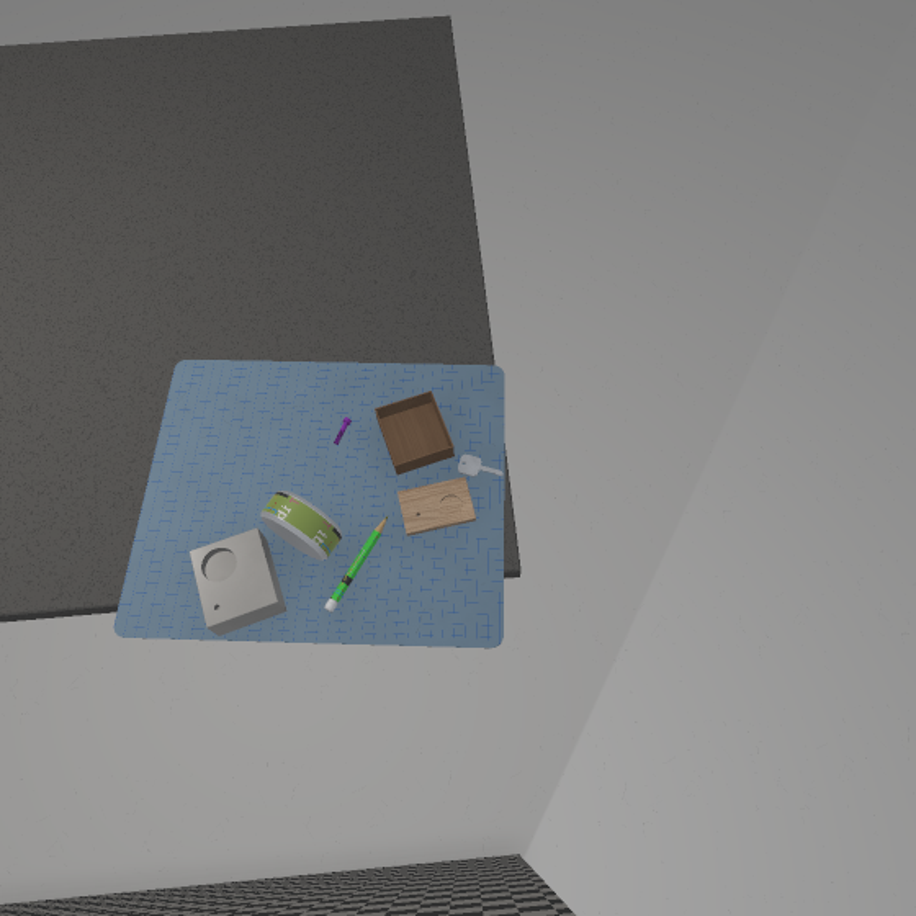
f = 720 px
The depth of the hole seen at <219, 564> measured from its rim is 0.5 inches.
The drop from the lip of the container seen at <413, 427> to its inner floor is 1.0 inches.
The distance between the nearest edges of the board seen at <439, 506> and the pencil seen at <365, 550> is 0.6 inches.
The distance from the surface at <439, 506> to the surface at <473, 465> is 2.6 inches.
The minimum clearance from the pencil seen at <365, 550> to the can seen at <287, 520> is 1.0 inches.
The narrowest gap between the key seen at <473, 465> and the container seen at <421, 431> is 0.3 inches.
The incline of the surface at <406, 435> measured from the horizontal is 0 degrees.
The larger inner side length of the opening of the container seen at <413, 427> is 3.0 inches.
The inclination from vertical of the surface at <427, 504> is 89 degrees.
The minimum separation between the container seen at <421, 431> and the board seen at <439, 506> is 0.9 inches.
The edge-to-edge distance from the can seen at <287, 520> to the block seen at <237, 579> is 0.3 inches.
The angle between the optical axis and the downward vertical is 25 degrees.
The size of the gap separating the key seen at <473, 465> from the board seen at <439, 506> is 0.2 inches.
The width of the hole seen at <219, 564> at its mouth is 1.5 inches.
